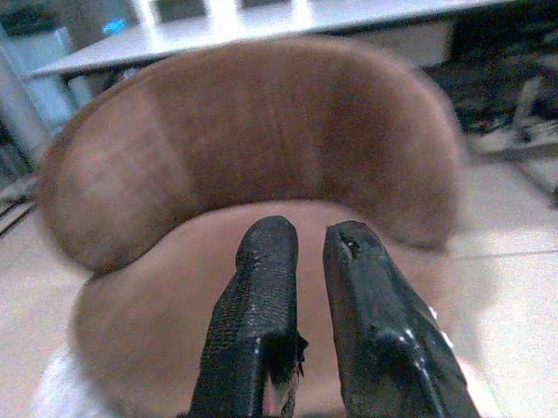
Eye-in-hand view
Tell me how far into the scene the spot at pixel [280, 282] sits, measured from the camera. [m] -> 0.068 m
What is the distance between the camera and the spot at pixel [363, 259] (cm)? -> 7.0 cm
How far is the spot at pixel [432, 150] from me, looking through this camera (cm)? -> 61.8 cm
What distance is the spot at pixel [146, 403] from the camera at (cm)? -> 54.7 cm
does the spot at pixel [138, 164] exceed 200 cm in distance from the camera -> no
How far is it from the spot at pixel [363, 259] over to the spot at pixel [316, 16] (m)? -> 1.102 m
